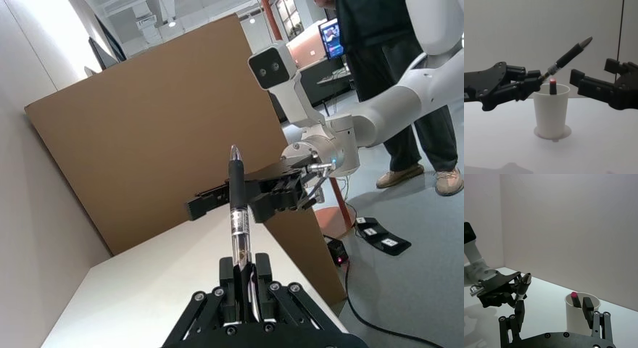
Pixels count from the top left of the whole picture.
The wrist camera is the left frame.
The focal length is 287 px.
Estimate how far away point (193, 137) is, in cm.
92.2
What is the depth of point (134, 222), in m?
0.96
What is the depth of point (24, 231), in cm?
63.7
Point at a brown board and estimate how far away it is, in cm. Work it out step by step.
Position in the image: (160, 144)
Edges: (68, 180), (263, 91)
Span in the image = sqrt((263 - 68)^2 + (180 - 91)^2) = 214 px
Physical span: about 68.8 cm
Depth = focal length * physical span / span in the image = 287 * 68.8 / 214 = 92.3 cm
